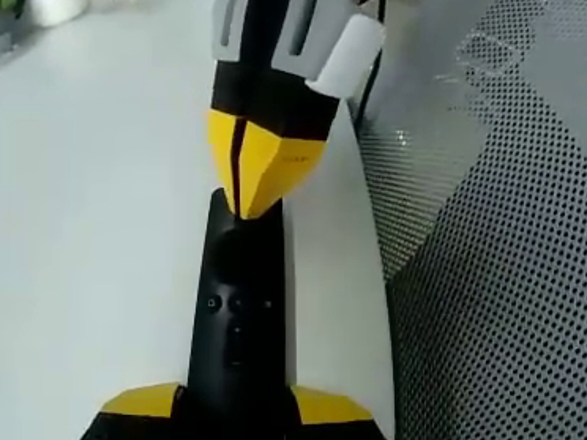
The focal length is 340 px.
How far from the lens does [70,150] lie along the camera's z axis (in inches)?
7.80

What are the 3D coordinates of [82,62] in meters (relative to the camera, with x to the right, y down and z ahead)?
(-0.230, -0.182, 0.289)

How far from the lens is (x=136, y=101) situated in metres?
0.241

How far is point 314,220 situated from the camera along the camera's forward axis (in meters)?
0.182

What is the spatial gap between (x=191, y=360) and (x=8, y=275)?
0.392 feet

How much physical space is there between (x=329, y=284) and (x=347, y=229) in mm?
36

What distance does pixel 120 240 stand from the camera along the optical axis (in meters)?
0.160

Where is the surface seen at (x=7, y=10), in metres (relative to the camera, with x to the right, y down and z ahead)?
(-0.410, -0.325, 0.281)

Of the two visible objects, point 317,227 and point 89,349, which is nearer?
point 89,349

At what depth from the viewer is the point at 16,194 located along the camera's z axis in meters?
0.168

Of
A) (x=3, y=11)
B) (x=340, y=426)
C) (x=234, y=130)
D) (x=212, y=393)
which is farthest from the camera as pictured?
(x=3, y=11)

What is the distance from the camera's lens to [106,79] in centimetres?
26.4

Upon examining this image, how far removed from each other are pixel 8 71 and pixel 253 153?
1.351ft

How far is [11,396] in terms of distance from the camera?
97mm

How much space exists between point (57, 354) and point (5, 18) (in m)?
0.508

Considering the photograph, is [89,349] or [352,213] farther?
[352,213]

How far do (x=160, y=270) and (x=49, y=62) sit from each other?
34.4 centimetres

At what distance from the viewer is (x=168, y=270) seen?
0.154m

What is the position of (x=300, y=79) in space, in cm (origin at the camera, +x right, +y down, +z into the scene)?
(0.4, -4.8, 10.8)

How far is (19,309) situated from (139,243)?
77 millimetres

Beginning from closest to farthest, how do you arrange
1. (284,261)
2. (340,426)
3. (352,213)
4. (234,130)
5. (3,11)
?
(340,426), (234,130), (284,261), (352,213), (3,11)

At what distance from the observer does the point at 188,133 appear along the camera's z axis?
0.722ft

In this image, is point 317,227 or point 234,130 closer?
point 234,130
